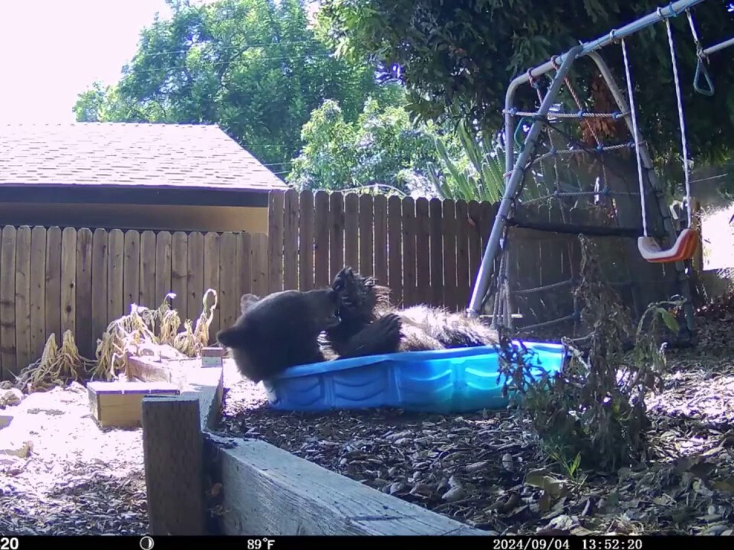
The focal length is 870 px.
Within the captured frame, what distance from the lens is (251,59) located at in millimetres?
33575

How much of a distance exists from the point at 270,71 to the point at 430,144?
50.0 feet

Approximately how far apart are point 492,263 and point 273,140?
2641cm

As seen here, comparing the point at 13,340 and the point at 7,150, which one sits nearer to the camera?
the point at 13,340

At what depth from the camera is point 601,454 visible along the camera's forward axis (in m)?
2.72

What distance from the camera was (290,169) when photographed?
101 ft

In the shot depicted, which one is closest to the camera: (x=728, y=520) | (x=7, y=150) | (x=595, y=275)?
(x=728, y=520)

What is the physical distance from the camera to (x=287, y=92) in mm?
32305

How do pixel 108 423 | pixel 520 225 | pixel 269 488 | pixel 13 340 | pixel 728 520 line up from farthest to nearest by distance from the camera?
pixel 13 340, pixel 520 225, pixel 108 423, pixel 269 488, pixel 728 520

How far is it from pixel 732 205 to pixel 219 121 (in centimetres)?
2058

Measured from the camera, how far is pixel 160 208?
1053 cm

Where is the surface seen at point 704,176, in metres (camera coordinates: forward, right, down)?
(16.70, 6.39, -1.86)

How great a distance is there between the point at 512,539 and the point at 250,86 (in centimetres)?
3237

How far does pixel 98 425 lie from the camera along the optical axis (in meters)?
5.36

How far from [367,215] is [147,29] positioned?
32.2 meters

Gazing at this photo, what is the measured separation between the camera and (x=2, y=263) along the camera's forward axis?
7.96 meters

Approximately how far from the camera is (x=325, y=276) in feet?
26.5

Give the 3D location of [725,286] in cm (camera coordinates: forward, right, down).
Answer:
(940, 381, 13)

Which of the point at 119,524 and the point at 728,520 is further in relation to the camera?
the point at 119,524

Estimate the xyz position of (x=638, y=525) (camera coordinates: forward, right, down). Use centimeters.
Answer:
(213, 65, 61)

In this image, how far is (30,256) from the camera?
7978 millimetres

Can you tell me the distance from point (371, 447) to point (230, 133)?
30.3 m

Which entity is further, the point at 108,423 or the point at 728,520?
the point at 108,423
